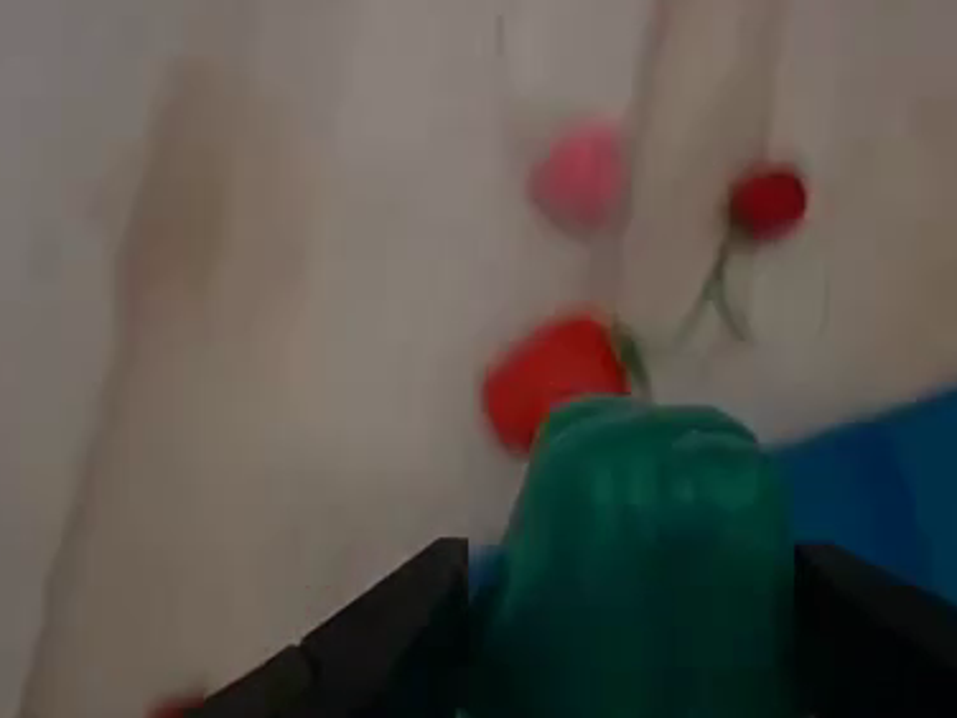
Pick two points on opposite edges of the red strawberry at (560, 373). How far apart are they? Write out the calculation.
True size ≈ 4.0 cm
Edge pixels: (490, 414), (614, 343)
Size in the image = √((614 − 490)² + (414 − 343)²) = 143 px
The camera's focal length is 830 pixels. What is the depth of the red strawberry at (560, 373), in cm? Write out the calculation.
Depth = focal length × true size ÷ size in the image = 830 × 4.0 ÷ 143 = 23.2 cm
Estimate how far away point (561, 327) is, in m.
0.225
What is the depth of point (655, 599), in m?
0.091
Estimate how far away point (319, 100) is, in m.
0.235
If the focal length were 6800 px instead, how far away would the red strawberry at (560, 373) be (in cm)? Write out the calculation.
Depth = focal length × true size ÷ size in the image = 6800 × 4.0 ÷ 143 = 190.2 cm
